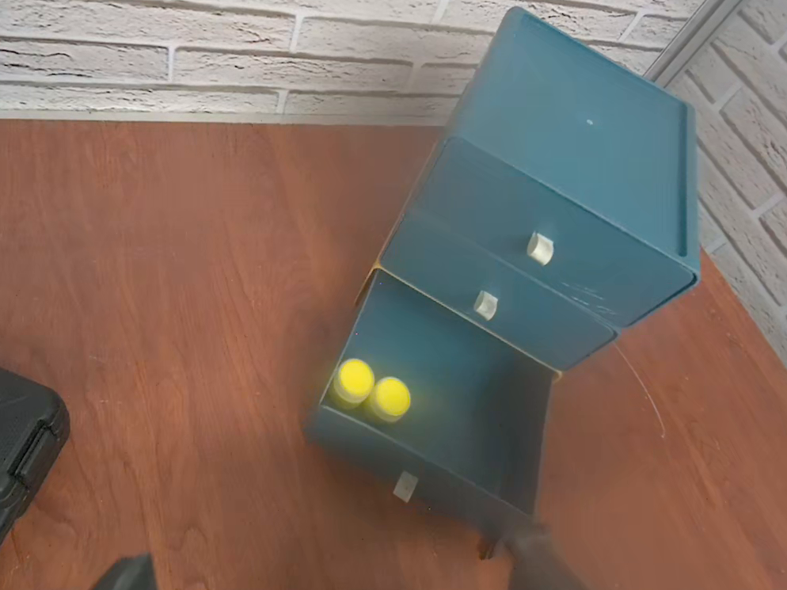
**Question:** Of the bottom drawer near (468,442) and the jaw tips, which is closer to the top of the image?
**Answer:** the bottom drawer near (468,442)

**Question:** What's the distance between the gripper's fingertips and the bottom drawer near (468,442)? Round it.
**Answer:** 0.42 m

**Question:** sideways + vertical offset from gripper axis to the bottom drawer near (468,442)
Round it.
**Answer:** right by 0.12 m, then down by 0.26 m

